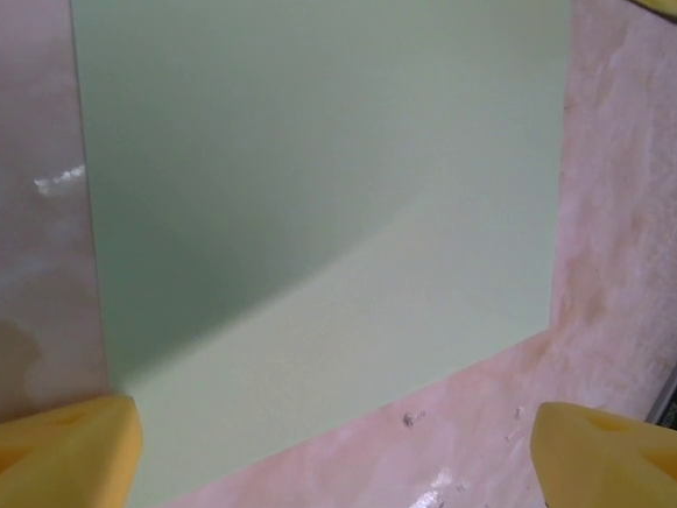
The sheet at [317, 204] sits 4.7 in from the camera.
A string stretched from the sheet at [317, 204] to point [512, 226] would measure 4.0 in.
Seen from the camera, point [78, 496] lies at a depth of 2.9 in.
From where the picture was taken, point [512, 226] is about 7.3 in away.
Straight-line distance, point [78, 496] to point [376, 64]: 4.7 in.
